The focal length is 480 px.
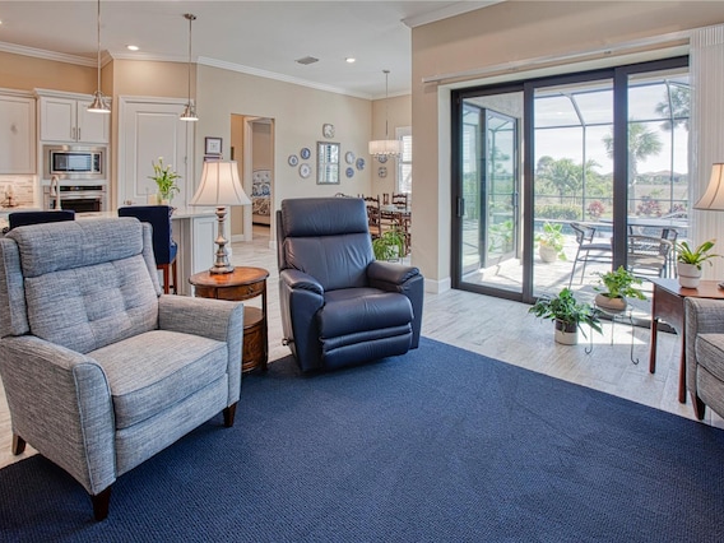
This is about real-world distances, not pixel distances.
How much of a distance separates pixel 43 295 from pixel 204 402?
821 millimetres

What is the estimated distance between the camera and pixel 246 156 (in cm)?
1003

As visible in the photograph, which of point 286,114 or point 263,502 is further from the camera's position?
point 286,114

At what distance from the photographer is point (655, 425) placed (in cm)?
242

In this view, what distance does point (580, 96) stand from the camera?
4.41 m

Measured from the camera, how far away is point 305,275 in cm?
317

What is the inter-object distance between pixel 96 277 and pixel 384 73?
664 cm

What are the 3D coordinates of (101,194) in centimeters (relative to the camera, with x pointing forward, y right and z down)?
(697, -374, -111)

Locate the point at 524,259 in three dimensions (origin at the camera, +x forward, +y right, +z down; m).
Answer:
(4.94, 1.70, -0.13)

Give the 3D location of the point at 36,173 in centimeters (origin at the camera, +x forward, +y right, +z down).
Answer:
(661, -442, -132)

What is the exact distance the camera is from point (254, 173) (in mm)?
11858

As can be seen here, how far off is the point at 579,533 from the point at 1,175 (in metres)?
7.74

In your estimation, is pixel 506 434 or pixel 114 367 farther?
pixel 506 434

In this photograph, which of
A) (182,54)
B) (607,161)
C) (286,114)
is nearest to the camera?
(607,161)

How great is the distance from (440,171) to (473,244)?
0.94m

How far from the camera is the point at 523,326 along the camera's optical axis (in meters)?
4.16

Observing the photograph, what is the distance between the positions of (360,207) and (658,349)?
2539 millimetres

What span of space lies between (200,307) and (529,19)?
3918mm

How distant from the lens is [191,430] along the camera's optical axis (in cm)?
221

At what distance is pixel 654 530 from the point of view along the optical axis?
1.69 metres

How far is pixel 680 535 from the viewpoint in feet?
5.46

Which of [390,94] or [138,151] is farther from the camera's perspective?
[390,94]

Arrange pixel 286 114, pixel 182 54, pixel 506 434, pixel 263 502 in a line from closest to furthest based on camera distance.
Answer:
pixel 263 502 → pixel 506 434 → pixel 182 54 → pixel 286 114
